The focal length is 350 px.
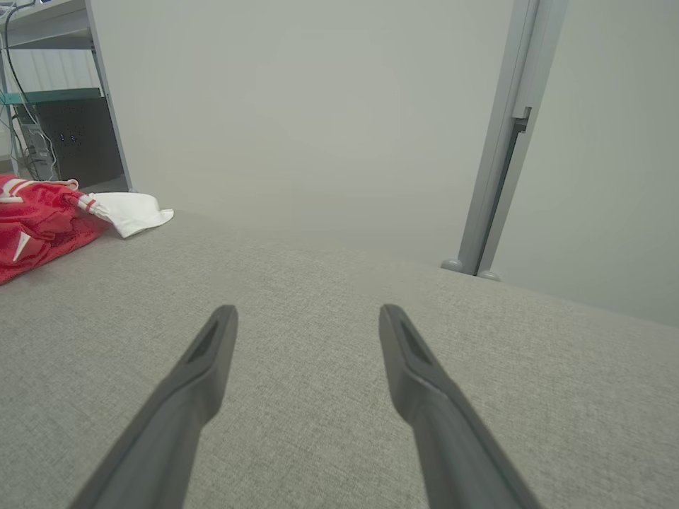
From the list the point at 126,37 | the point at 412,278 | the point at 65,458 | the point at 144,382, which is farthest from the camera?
the point at 126,37

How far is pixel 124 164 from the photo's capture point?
1.009 meters

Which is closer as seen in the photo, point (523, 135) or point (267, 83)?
point (523, 135)

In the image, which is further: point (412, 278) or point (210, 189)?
point (210, 189)

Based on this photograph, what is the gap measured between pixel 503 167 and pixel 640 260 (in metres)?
0.229

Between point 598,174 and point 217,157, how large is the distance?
735mm

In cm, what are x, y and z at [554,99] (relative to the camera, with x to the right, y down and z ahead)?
(28.8, -20.8, 51.2)

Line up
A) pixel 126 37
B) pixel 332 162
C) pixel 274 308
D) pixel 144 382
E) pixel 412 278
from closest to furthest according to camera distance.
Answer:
pixel 144 382 < pixel 274 308 < pixel 412 278 < pixel 332 162 < pixel 126 37

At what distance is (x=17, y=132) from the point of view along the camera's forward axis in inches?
62.92

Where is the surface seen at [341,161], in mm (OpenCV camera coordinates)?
(2, -179, 698)

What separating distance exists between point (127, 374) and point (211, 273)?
0.432ft

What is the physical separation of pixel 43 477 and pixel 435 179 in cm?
62.4

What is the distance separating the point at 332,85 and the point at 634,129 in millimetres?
447

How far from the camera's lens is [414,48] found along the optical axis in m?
0.575

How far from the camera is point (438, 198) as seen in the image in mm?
642

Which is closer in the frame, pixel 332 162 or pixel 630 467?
pixel 630 467

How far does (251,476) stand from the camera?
14.4 centimetres

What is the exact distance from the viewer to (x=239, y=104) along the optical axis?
754 mm

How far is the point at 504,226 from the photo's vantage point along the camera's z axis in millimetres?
597

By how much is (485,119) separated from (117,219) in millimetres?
535

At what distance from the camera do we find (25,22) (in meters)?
1.143

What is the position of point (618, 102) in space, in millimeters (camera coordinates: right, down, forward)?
(350, -191, 480)

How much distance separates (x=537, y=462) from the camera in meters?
0.162
